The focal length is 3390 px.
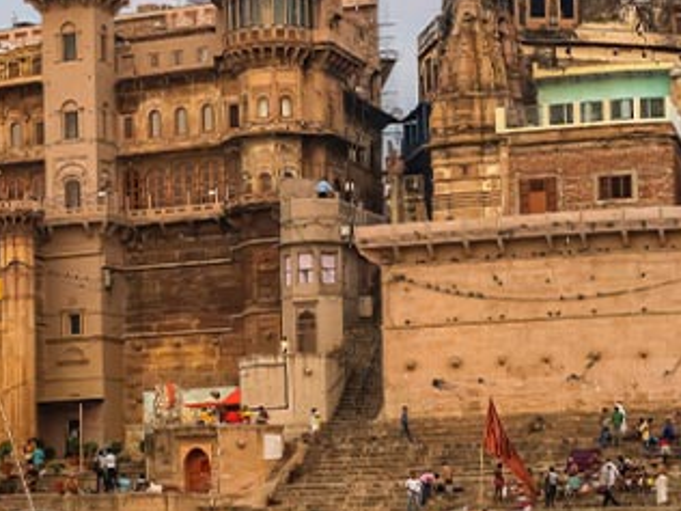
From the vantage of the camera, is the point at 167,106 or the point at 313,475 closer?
the point at 313,475

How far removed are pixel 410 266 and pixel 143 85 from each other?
33.8ft

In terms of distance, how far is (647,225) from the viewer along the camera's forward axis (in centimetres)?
5837

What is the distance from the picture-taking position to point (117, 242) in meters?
67.5

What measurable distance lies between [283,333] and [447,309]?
14.4ft

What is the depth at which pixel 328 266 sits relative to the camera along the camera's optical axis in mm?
62527

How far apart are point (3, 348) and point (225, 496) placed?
10910 millimetres

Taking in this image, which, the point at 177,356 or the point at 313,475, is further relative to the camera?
the point at 177,356

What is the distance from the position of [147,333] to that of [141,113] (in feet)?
15.1

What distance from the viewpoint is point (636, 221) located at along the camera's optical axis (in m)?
58.3

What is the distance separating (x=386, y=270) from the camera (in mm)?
60551

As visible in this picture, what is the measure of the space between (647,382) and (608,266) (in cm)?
223

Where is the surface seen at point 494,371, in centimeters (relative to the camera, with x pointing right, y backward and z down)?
(268, -5932, 203)

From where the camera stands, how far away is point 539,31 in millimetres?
72282

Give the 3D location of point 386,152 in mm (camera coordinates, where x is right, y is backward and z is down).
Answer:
(1028, -74837, -2267)

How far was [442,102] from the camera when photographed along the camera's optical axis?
207 ft

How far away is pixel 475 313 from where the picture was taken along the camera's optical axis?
196 feet

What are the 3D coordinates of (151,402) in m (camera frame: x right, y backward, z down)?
(-3.32, -61.76, 2.62)

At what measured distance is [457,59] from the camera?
64117 millimetres

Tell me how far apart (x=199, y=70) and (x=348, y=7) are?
5.22 metres
